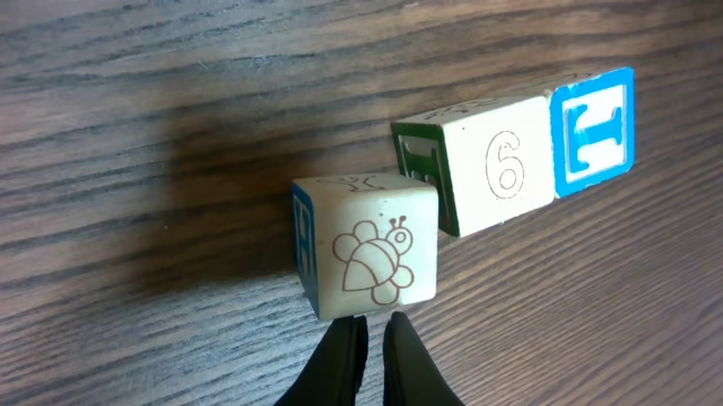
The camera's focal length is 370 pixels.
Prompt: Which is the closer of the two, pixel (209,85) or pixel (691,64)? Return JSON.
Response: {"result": "pixel (209,85)"}

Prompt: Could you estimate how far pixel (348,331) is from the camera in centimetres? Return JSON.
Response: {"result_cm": 8.3}

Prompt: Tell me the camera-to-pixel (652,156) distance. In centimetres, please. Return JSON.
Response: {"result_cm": 15.4}

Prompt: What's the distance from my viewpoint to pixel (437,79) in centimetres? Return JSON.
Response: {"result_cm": 11.4}

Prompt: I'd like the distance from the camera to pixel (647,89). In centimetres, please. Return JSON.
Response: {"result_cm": 14.5}

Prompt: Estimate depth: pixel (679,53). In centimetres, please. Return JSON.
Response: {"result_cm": 14.6}

